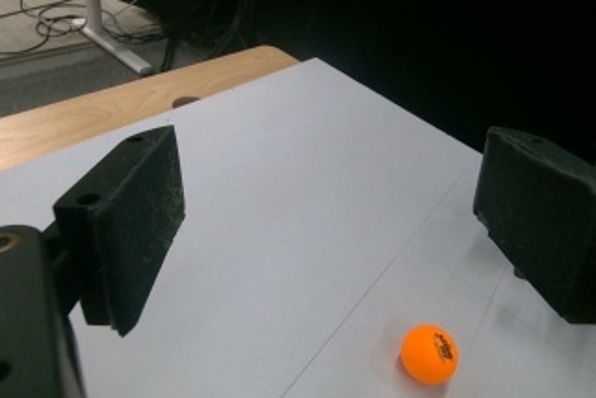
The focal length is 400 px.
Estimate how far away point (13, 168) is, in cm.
35.1
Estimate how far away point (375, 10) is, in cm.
135.8
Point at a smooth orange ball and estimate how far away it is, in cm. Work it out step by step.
Location: (427, 348)
Edge pixels: (410, 373), (448, 335)
Size in pixels = sqrt((448 - 410)^2 + (373 - 335)^2) = 54 px
Actual size ≈ 3.8 cm
Depth = focal length * actual size / size in pixels = 400 * 3.8 / 54 = 28.1 cm
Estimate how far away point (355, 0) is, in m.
1.395
